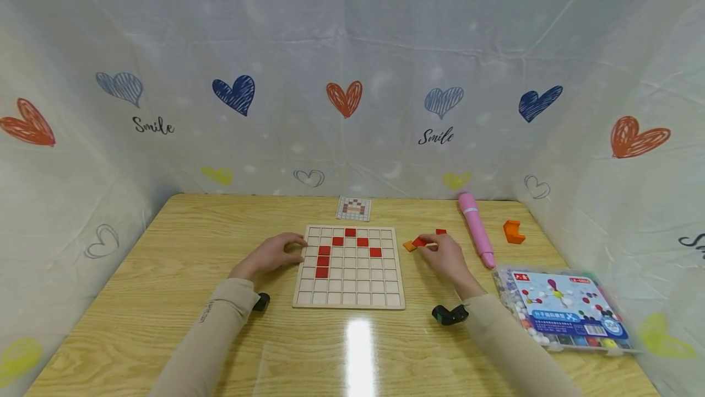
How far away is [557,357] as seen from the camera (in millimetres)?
460

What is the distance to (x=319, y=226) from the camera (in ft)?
2.15

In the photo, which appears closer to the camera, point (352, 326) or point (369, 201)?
point (352, 326)

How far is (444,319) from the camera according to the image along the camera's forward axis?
45.2 cm

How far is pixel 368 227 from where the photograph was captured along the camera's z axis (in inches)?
25.85

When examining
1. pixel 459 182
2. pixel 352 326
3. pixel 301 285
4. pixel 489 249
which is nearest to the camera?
pixel 352 326

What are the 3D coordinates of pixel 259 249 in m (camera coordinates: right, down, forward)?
(-0.184, 0.110, 0.500)

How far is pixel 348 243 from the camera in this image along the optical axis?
0.62 meters

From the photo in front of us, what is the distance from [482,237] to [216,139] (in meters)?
0.67

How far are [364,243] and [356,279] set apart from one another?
0.10 metres

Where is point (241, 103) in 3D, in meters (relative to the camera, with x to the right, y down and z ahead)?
(-0.226, -0.207, 0.516)

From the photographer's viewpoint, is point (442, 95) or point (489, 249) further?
point (489, 249)

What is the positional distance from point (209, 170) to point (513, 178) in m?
0.79

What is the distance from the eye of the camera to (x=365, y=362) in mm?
443

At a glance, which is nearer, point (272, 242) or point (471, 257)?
point (272, 242)

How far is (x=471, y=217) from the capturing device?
66.5 cm

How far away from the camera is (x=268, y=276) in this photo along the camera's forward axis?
55.4 cm

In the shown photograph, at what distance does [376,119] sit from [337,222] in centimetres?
29.2

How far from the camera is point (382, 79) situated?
1.620 ft

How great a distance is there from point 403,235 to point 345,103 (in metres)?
0.36

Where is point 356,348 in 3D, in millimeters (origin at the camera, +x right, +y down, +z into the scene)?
(1, 291, 456)

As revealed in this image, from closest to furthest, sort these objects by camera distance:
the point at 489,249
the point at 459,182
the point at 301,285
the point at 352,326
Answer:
the point at 352,326
the point at 301,285
the point at 489,249
the point at 459,182

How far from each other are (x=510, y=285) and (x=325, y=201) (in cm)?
47.9
